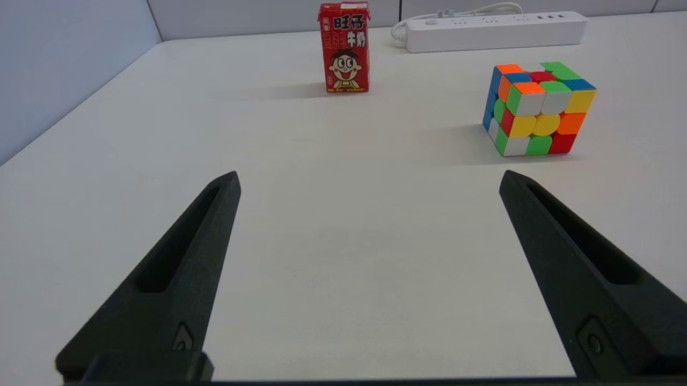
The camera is 0.171 meters above the tabletop.
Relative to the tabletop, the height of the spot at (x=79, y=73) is 0.028 meters.
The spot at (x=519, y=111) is 0.043 meters above the tabletop.
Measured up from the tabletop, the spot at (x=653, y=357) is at 0.106 meters.
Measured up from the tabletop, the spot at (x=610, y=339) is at 0.100 meters.
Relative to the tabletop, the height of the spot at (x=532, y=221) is 0.096 meters.
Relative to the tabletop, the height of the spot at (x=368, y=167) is 0.000 meters.
